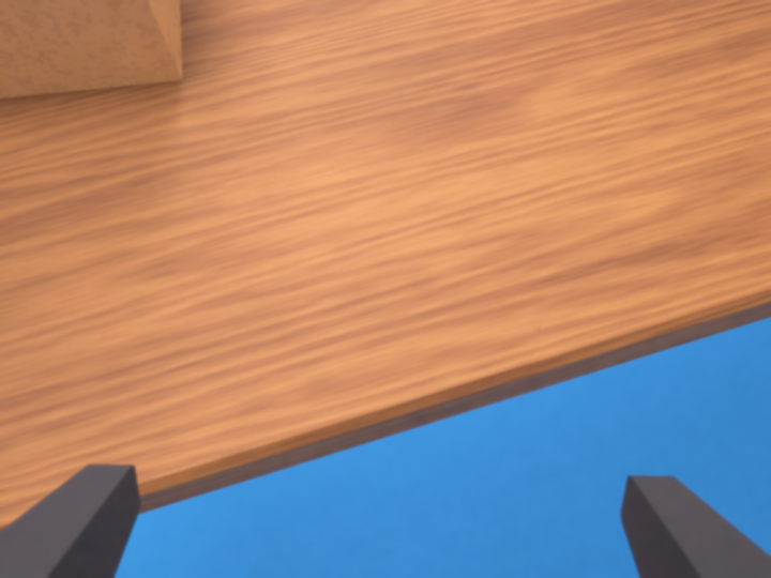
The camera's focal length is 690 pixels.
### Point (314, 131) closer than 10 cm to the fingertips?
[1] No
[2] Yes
[2] Yes

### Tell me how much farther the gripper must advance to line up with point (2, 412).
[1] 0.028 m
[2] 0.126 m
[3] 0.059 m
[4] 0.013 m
[1] 0.028 m

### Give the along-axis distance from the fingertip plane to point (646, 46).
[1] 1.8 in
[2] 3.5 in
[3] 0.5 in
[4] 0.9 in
[2] 3.5 in

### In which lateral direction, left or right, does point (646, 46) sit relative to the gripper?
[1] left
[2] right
[2] right

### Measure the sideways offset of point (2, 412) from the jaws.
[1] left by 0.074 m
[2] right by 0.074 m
[1] left by 0.074 m

